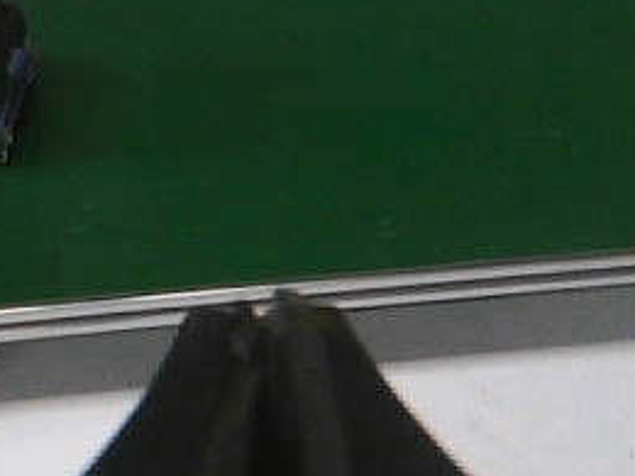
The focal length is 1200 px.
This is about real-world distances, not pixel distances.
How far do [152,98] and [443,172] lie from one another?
3.31 inches

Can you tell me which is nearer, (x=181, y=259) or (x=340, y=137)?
(x=181, y=259)

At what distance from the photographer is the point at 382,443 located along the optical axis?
86mm

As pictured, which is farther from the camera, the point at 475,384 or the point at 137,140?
the point at 475,384

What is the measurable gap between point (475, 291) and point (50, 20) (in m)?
0.144

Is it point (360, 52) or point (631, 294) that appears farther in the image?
point (631, 294)

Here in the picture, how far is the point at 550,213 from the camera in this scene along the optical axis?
1.094ft

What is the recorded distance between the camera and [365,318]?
1.288 feet

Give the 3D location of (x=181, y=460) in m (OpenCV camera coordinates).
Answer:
(-0.009, 0.015, 0.083)

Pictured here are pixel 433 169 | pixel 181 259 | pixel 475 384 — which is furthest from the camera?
pixel 475 384

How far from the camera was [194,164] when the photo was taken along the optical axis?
328 mm

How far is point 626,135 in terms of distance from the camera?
348 mm

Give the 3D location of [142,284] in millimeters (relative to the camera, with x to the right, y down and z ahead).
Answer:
(-45, 12, 311)

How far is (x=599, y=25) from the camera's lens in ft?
1.196

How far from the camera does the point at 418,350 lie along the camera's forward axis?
0.390 meters

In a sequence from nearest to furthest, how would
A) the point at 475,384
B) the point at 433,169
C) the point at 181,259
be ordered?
the point at 181,259
the point at 433,169
the point at 475,384

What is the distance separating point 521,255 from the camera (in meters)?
0.327

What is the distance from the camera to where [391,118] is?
0.342m

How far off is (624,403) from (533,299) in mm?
42

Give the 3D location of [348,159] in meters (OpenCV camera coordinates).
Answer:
(0.009, -0.022, 0.334)

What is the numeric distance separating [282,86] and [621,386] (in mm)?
147

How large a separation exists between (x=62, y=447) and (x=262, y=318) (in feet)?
0.885

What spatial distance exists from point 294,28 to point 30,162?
88mm
